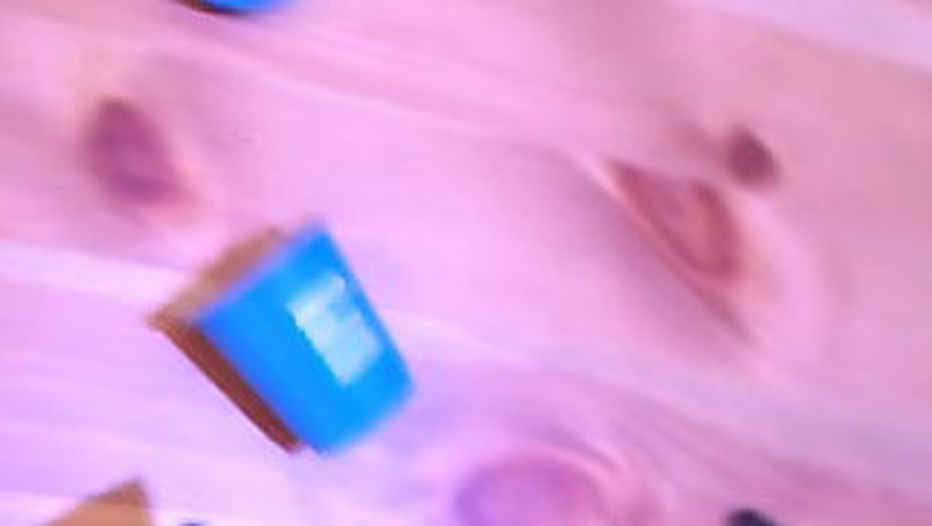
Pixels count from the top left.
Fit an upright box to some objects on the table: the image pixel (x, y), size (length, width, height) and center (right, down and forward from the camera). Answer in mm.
1. small blue box: [297, 326]; [37, 26, 32]; [-32, 18, 248] mm

